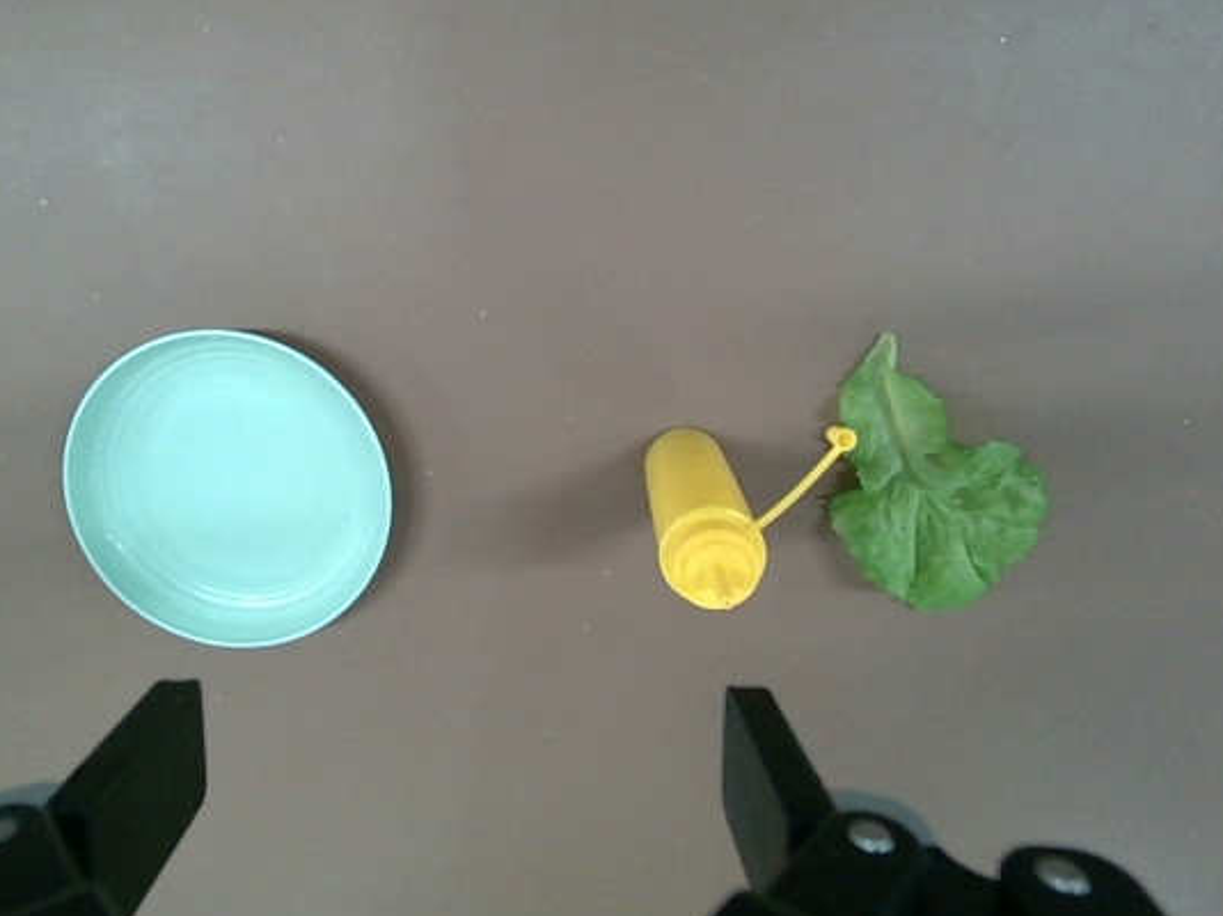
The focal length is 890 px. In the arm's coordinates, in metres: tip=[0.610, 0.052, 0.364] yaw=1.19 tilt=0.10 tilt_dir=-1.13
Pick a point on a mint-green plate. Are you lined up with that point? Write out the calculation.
Mint-green plate: pixel (227, 484)
Spot straight below the gripper: (545, 370)
Error right in the image ≈ -0.194 m
Error up in the image ≈ -0.069 m
Image right, in the arm's axes = (cos(yaw), sin(yaw)) = (cos(1.19), sin(1.19)) = (0.372, 0.928)
Image up, in the arm's axes = (-sin(yaw), cos(yaw)) = (-0.928, 0.372)
Move = error right × image right + error up × image up = -0.194 × (0.372, 0.928) + (-0.069) × (-0.928, 0.372) = (-0.008, -0.206) m
Target = tip + move = (0.610, 0.052) + (-0.008, -0.206) = (0.602, -0.154) m
Distance to move = √((-0.008)² + (-0.206)²) = 0.206 m
Lined up (within 0.02 m)? 0.206 ≥ 0.02, so no
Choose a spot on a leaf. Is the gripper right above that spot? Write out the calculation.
Leaf: pixel (944, 516)
Spot straight below the gripper: (545, 370)
Error right in the image ≈ 0.234 m
Error up in the image ≈ -0.087 m
Image right, in the arm's axes = (cos(yaw), sin(yaw)) = (cos(1.19), sin(1.19)) = (0.372, 0.928)
Image up, in the arm's axes = (-sin(yaw), cos(yaw)) = (-0.928, 0.372)
Move = error right × image right + error up × image up = 0.234 × (0.372, 0.928) + (-0.087) × (-0.928, 0.372) = (0.168, 0.185) m
Target = tip + move = (0.610, 0.052) + (0.168, 0.185) = (0.778, 0.237) m
Distance to move = √(0.168² + 0.185²) = 0.250 m
Lined up (within 0.02 m)? 0.250 ≥ 0.02, so no
